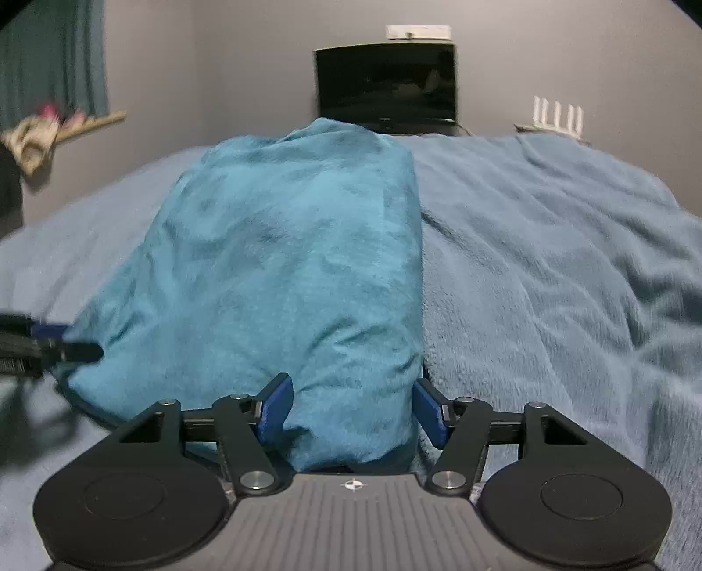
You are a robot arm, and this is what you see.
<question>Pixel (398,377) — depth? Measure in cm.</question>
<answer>16.5 cm</answer>
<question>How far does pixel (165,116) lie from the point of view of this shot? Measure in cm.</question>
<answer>180.0 cm</answer>
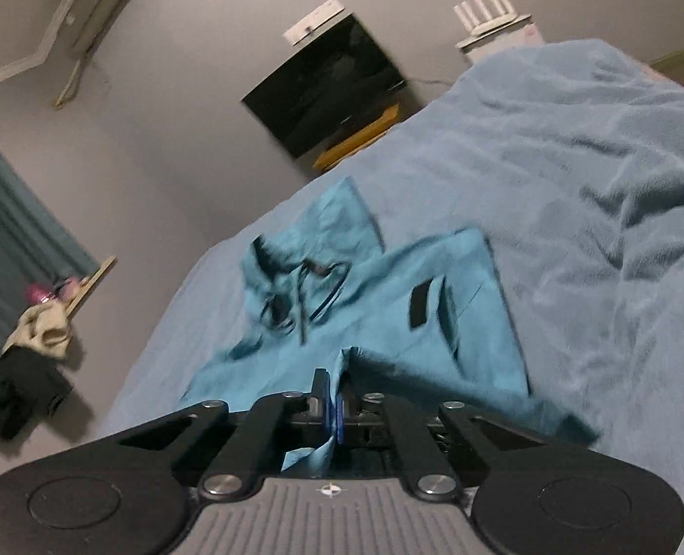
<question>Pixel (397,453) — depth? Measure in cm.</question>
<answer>6.7 cm</answer>
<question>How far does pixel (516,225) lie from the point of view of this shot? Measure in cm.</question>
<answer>43.5 cm</answer>
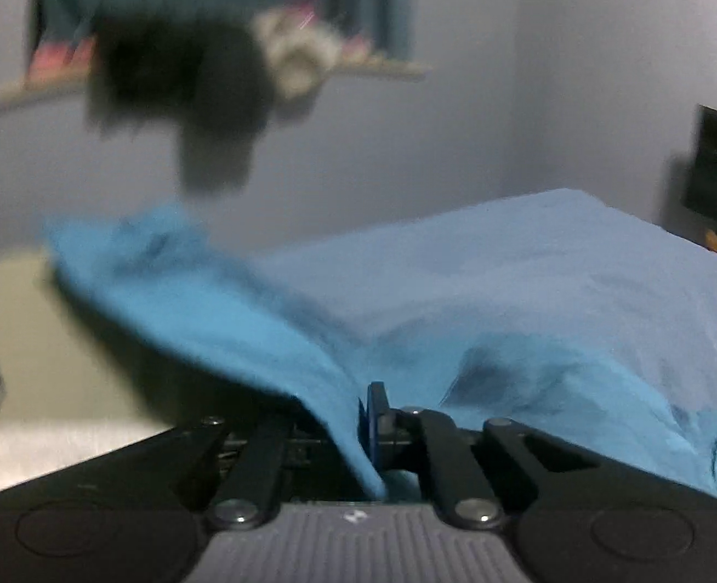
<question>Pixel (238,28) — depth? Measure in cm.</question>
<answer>109.0 cm</answer>
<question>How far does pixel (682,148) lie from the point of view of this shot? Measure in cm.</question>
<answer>136.0 cm</answer>
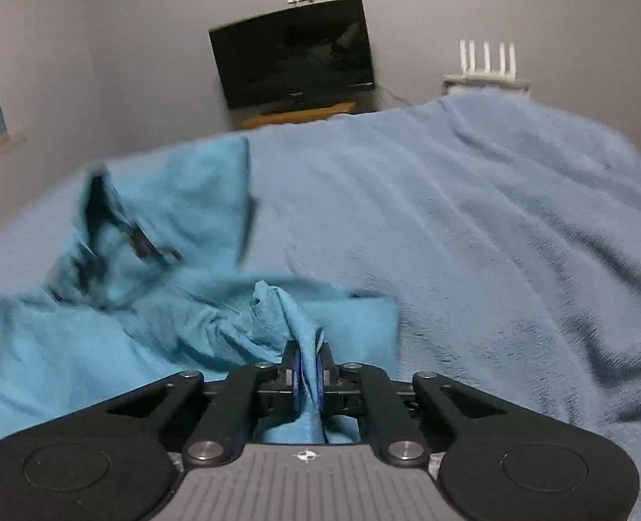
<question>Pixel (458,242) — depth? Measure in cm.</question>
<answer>31.0 cm</answer>
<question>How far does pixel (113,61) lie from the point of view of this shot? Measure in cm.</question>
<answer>167.3 cm</answer>
